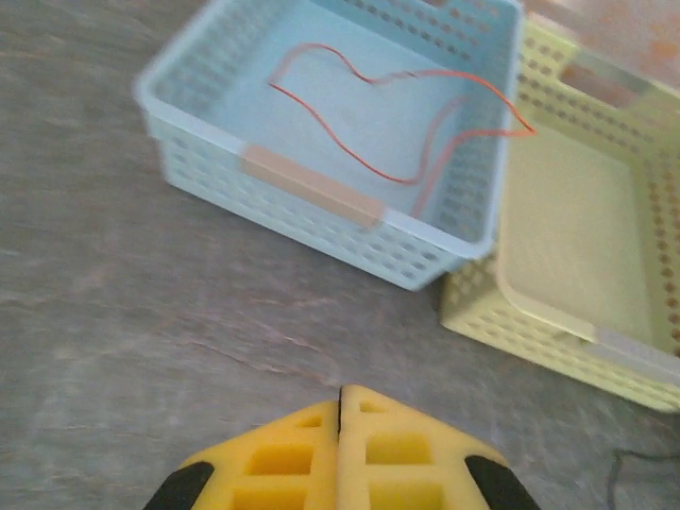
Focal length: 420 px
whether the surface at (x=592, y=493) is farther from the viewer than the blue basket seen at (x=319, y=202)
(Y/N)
Y.

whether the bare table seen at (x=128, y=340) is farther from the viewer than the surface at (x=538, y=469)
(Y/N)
N.

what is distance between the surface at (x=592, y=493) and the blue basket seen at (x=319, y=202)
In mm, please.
~266 mm.

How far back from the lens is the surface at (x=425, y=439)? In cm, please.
~6.7 cm.

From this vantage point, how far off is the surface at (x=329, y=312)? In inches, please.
~11.0 in.

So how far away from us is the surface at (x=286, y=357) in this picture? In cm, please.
~25.9 cm.

